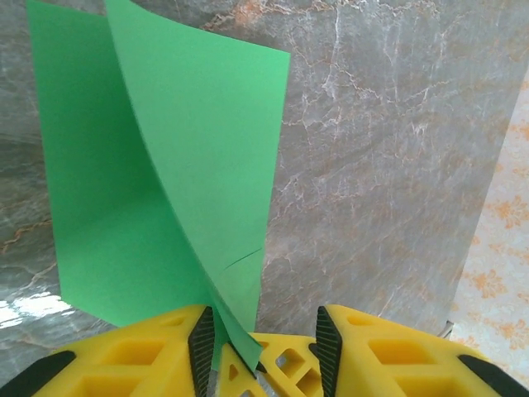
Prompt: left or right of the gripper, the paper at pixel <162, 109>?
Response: left

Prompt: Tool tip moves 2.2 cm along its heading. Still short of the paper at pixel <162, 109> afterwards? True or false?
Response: true

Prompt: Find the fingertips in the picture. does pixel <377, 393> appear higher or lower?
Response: lower

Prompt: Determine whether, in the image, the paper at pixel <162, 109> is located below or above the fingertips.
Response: above

